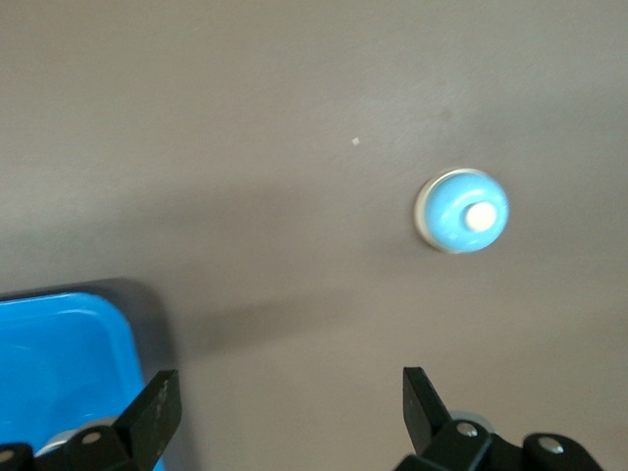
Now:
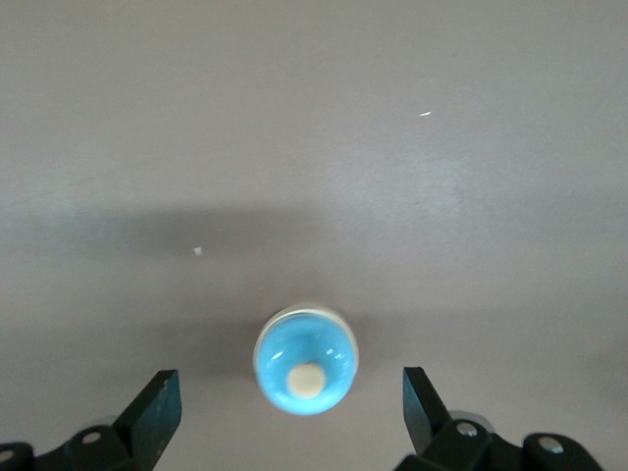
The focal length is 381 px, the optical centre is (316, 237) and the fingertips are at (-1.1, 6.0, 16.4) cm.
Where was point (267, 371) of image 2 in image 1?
[444, 227]
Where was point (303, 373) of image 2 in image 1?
[477, 214]
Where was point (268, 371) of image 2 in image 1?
[444, 227]
